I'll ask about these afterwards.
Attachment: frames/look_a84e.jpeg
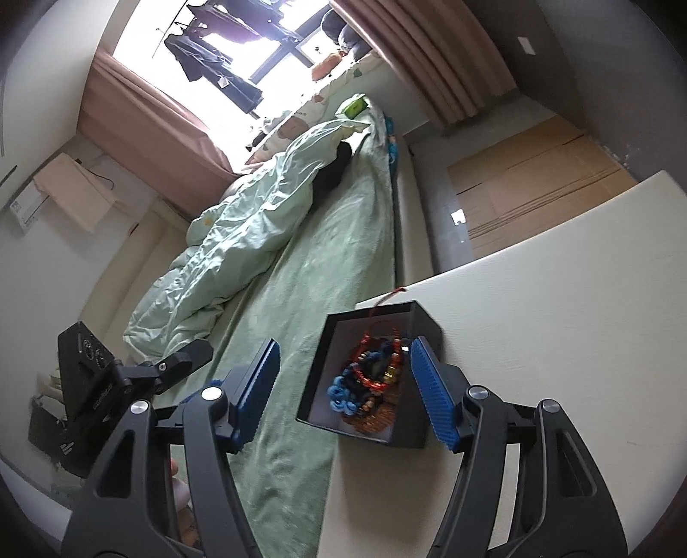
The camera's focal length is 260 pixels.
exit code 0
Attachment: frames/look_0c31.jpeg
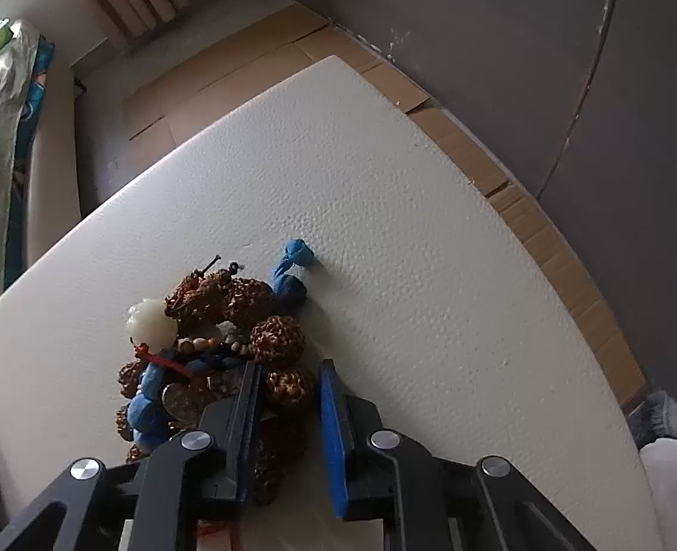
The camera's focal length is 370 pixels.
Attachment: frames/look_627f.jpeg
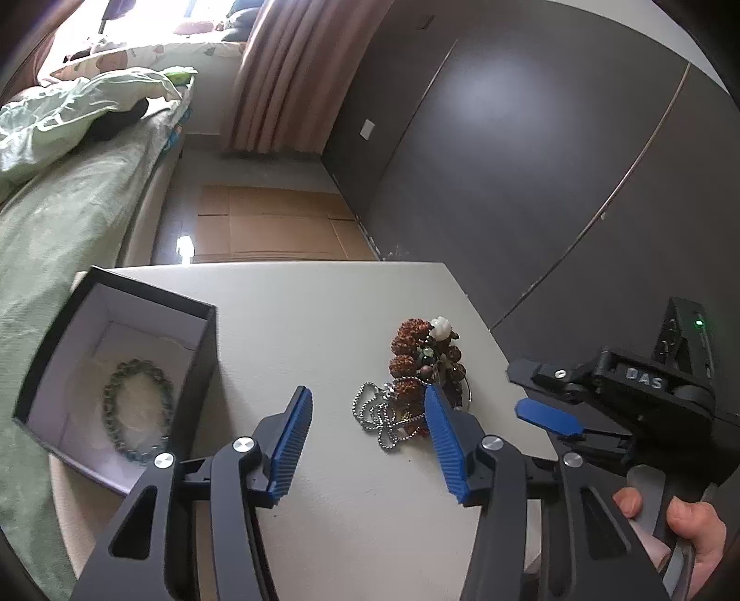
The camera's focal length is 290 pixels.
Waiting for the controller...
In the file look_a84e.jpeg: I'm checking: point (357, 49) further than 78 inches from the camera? No
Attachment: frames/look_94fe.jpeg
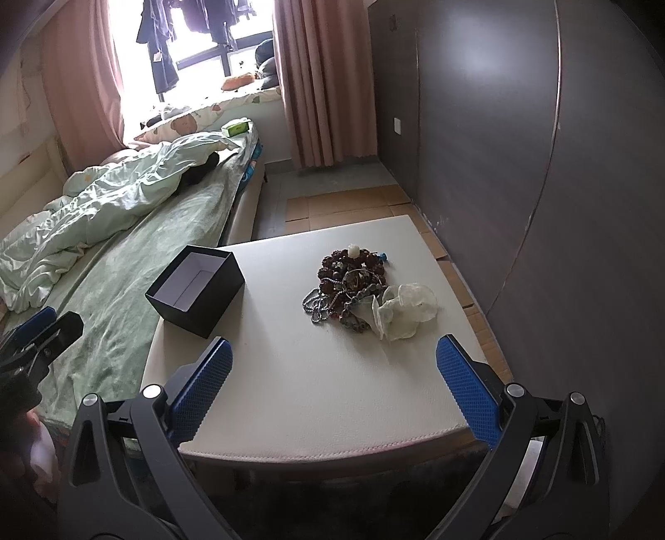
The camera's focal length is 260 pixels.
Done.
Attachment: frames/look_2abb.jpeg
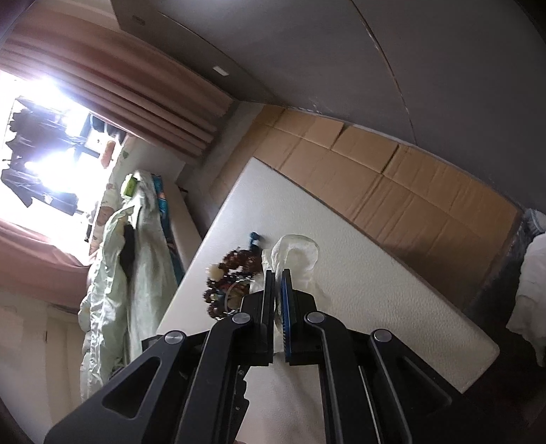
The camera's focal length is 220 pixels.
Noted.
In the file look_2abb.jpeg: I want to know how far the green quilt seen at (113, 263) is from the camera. 26.9 inches
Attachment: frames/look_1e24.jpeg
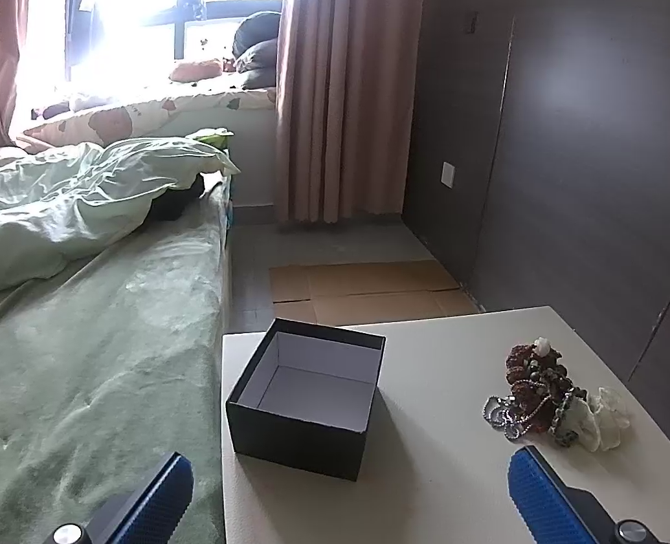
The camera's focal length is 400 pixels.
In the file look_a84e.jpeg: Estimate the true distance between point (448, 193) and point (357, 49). 40.8 inches
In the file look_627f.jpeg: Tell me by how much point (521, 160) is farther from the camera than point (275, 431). 19.0 inches
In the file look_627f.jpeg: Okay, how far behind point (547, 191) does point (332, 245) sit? 21.3 inches
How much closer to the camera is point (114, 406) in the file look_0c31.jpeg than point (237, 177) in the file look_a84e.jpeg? 59.6 inches
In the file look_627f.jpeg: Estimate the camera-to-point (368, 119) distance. 42.8 inches
